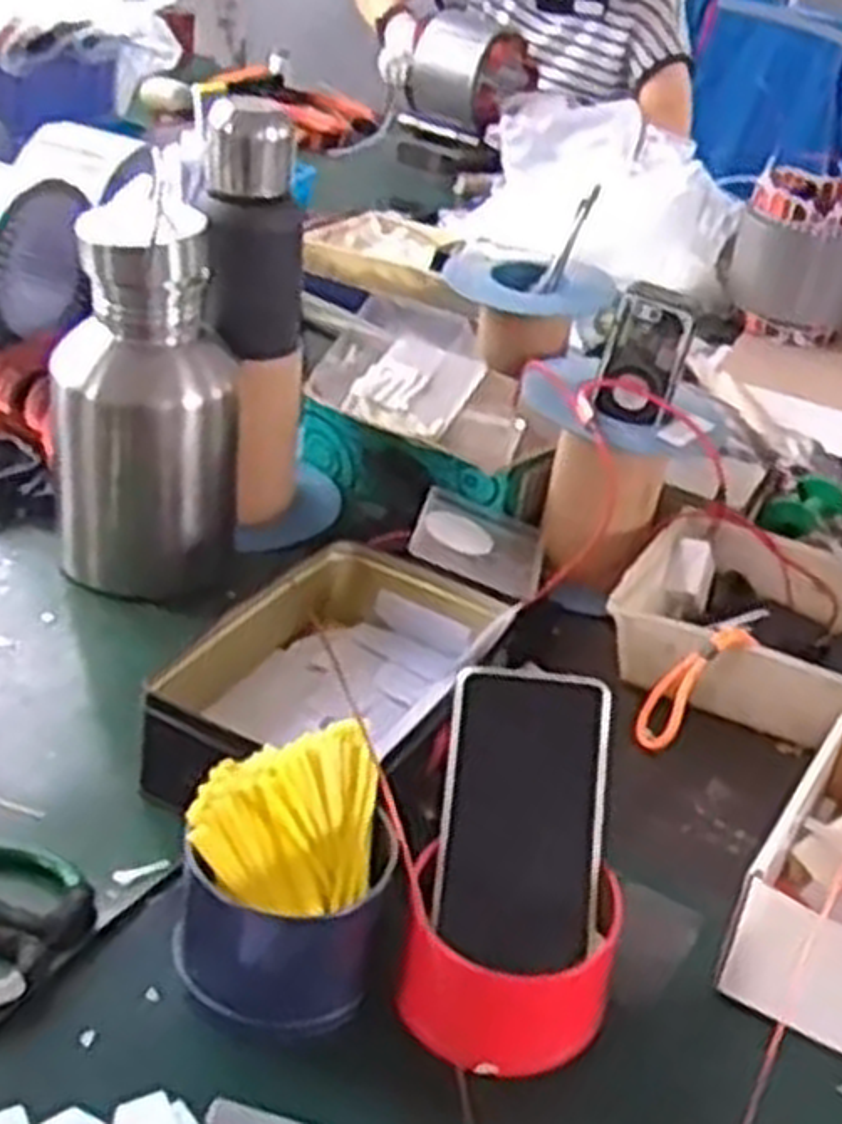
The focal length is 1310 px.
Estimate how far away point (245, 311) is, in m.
0.880
